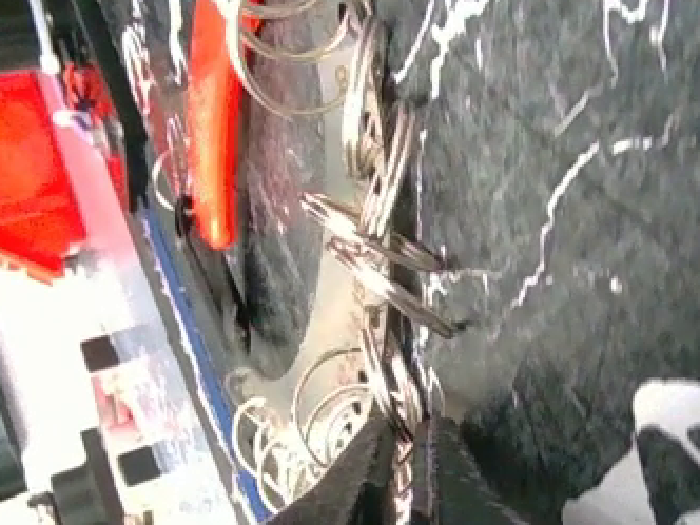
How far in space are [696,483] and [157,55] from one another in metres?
0.233

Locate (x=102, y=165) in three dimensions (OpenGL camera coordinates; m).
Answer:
(-0.130, 0.051, -0.507)

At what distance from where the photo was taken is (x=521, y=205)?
11.0 centimetres

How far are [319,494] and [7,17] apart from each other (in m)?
0.347

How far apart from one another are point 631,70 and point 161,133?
0.247 meters

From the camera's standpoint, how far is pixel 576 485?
0.376ft

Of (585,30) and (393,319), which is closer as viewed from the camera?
(585,30)

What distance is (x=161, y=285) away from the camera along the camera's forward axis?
0.417 metres

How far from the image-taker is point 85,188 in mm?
626

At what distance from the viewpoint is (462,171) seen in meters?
0.121

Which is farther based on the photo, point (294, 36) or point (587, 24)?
point (294, 36)

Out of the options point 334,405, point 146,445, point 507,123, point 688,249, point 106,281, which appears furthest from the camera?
point 146,445

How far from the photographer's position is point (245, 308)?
27.0 centimetres

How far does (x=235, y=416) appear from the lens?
1.076 ft

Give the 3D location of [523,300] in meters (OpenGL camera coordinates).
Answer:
(0.022, -0.005, -0.115)

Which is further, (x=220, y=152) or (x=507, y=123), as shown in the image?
(x=220, y=152)

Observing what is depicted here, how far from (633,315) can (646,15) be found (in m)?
0.031

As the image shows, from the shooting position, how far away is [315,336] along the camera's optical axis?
19.9 centimetres

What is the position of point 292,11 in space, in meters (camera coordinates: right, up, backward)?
(-0.009, 0.043, -0.161)

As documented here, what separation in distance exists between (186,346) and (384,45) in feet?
0.877

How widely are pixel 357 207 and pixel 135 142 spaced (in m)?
0.232

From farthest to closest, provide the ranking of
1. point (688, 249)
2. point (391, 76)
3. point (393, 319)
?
point (393, 319) → point (391, 76) → point (688, 249)

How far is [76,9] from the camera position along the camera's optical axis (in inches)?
15.09
